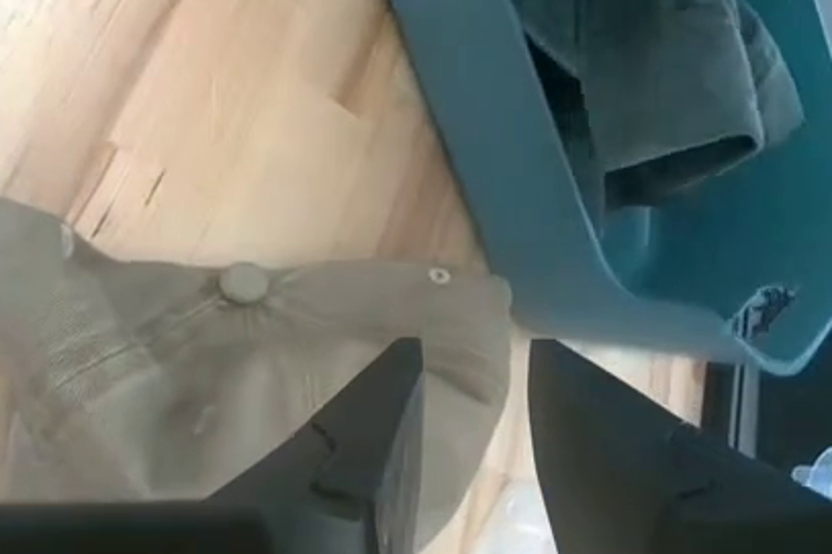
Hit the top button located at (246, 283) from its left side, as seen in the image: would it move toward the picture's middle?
yes

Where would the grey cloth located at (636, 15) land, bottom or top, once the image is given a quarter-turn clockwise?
bottom

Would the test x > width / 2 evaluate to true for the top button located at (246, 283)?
no

